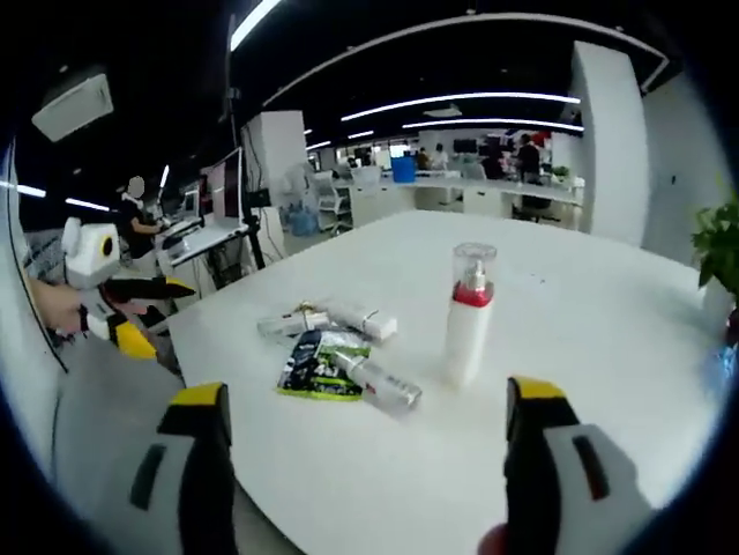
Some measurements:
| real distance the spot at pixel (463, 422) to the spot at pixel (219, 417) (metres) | 0.233 |
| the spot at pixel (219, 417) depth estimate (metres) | 0.070 |
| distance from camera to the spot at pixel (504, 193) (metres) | 1.996 |
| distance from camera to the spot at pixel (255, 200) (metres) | 4.339 |
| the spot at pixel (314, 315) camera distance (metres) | 0.385 |
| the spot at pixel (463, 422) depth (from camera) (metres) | 0.208 |
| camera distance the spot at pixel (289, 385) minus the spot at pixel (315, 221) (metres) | -3.391 |
